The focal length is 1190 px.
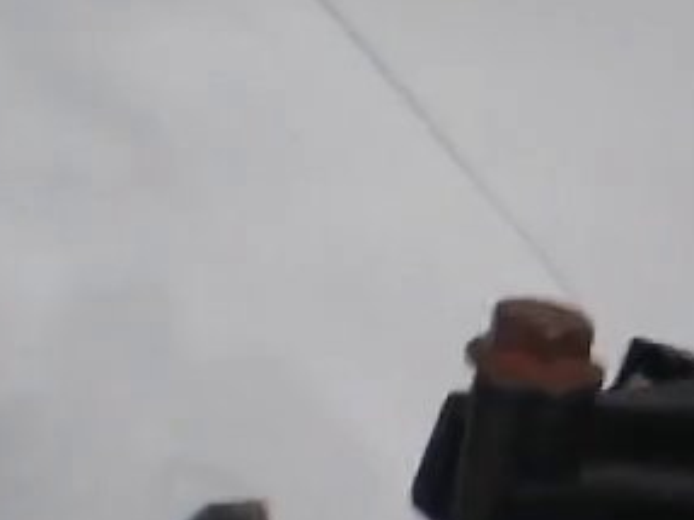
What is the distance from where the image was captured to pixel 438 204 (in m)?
0.74

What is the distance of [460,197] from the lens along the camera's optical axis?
0.76 m

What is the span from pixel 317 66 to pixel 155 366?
0.31 metres

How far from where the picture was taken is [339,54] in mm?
783

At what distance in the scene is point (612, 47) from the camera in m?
0.71

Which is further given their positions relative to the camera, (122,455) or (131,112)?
(131,112)

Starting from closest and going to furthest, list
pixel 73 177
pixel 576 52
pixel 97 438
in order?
pixel 97 438, pixel 73 177, pixel 576 52

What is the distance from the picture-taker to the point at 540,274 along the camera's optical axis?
0.76m

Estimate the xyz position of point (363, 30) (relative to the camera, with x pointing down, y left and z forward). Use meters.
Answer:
(-0.155, -0.012, 0.808)

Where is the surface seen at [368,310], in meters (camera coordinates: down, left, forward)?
(0.026, -0.011, 0.619)

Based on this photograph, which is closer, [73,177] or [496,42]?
[73,177]

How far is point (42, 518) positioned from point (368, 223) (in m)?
0.30

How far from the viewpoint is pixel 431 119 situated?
0.79 meters

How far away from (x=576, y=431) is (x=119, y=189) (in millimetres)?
402

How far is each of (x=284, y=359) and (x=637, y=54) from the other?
30.2cm

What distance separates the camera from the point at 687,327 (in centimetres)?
70.9

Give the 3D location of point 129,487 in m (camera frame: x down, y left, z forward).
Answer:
(0.083, 0.078, 0.448)

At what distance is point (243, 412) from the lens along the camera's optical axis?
1.676 ft

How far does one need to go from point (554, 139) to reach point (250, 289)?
0.857 feet

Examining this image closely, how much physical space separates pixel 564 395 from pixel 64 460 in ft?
0.96

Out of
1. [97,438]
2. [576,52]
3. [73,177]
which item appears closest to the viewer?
[97,438]

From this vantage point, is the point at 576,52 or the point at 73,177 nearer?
the point at 73,177

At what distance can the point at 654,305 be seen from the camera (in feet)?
2.37
